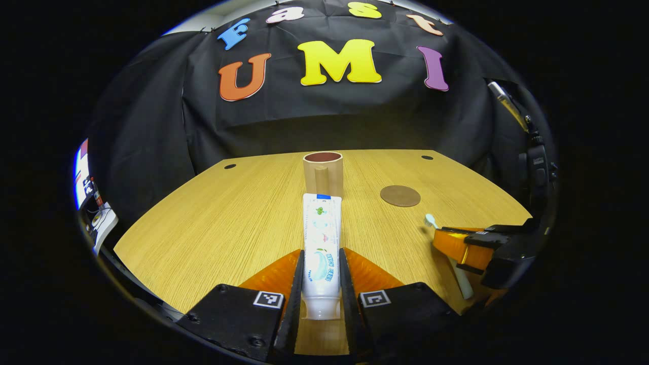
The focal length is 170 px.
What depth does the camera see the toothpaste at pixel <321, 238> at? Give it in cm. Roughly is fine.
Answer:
Looks like 13 cm.
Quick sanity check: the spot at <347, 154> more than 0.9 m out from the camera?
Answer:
No.
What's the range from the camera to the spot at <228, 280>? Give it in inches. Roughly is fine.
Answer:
Around 6 in.
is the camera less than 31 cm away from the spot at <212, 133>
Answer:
No.
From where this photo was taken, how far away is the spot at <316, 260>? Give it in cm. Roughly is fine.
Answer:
The camera is 12 cm from the spot at <316, 260>.
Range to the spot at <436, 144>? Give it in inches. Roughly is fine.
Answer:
About 25 in.
